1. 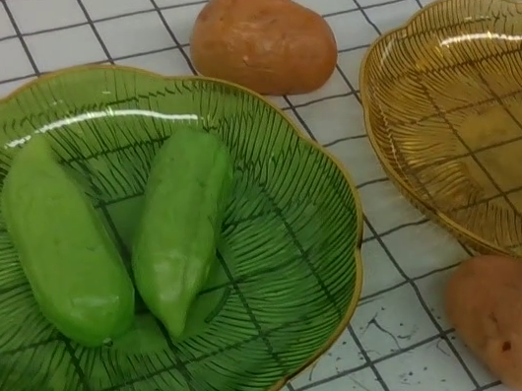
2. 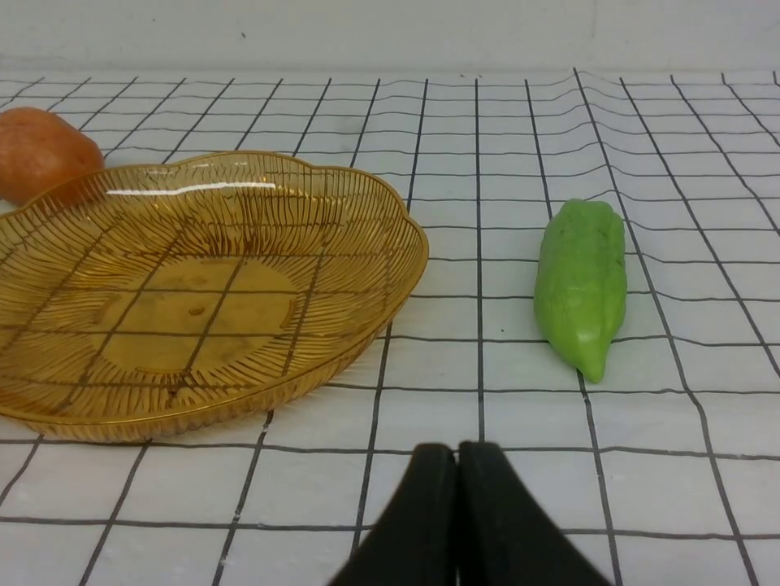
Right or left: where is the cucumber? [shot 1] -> Left
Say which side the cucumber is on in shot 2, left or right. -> Right
